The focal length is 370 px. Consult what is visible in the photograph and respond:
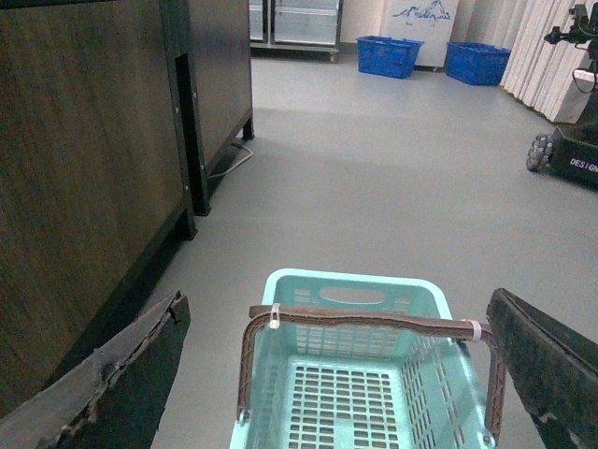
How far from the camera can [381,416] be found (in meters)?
0.62

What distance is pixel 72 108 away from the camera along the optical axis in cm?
53.4

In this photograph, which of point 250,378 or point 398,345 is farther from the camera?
point 398,345

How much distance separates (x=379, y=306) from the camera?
0.64 m

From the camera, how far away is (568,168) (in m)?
1.36

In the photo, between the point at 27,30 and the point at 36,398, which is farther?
the point at 27,30

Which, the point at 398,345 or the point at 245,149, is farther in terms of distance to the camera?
the point at 245,149

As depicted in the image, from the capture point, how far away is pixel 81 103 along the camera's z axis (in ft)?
1.81

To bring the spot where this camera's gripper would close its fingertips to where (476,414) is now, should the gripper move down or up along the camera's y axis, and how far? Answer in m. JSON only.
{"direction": "down", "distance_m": 0.193}

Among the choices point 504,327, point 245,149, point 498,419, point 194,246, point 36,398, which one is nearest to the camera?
point 36,398

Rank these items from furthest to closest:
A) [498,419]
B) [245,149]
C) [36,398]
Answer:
[245,149], [498,419], [36,398]

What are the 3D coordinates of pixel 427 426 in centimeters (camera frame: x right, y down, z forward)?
(18.8, 28.6, 54.0)

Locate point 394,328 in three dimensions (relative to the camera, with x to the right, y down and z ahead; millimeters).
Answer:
(100, 103, 389)

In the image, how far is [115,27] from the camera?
0.62m

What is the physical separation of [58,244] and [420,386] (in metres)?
0.58

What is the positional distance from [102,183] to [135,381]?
62.6cm

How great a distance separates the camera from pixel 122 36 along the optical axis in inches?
25.37

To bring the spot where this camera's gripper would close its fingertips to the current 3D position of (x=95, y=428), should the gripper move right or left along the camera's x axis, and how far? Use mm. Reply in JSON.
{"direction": "left", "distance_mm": 45}

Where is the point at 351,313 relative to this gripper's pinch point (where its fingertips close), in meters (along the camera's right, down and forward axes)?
(0.045, 0.070, 0.293)

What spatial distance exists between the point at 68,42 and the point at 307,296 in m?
0.52

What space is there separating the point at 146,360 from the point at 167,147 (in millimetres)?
863

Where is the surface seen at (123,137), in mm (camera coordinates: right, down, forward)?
(-318, -166, 672)

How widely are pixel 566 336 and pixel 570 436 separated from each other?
0.065 feet

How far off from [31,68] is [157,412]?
0.54 m

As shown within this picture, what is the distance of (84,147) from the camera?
0.57 m

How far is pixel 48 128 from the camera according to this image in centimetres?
49.1

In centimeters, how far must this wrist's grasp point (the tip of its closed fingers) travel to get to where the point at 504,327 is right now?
4.4
